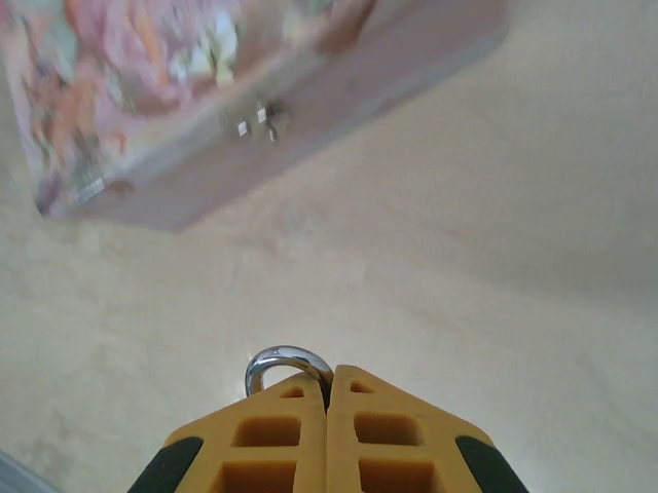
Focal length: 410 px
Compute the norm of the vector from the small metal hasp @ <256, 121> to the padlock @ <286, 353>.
0.118 m
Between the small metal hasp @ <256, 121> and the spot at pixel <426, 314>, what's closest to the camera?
the small metal hasp @ <256, 121>
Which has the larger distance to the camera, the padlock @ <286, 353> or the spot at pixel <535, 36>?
the spot at pixel <535, 36>
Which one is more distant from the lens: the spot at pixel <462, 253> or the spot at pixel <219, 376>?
the spot at pixel <219, 376>
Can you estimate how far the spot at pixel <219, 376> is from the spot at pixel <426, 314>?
0.135 m
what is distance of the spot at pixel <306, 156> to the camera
0.240 m
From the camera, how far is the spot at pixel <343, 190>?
0.231 m
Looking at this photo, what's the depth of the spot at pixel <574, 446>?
0.178 m
